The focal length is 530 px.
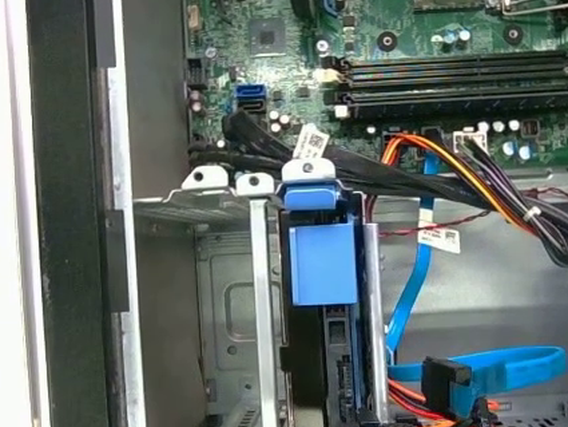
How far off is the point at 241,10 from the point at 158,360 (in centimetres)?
20.9

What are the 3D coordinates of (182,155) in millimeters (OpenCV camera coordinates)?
(-55, -31, 300)

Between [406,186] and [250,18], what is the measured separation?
14.8cm

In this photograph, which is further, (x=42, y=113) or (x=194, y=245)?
(x=194, y=245)

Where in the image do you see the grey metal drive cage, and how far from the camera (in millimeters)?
(227, 305), 330 millimeters

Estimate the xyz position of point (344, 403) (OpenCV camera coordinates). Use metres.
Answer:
(0.020, 0.064, 0.175)

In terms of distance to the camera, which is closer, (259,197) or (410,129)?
(259,197)

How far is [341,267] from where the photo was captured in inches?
6.80

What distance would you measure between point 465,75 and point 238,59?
0.440 feet

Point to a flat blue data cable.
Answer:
(501, 371)

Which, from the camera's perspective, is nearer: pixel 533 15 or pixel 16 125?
pixel 533 15

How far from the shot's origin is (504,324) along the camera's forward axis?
0.316m

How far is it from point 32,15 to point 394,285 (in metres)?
0.236

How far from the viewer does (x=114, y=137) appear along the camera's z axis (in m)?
0.173

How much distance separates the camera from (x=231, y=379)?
32.6 cm

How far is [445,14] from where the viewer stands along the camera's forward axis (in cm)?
31.5

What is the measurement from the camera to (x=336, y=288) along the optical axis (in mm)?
172

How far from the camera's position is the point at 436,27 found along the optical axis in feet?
1.032

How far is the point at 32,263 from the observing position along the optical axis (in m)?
0.353
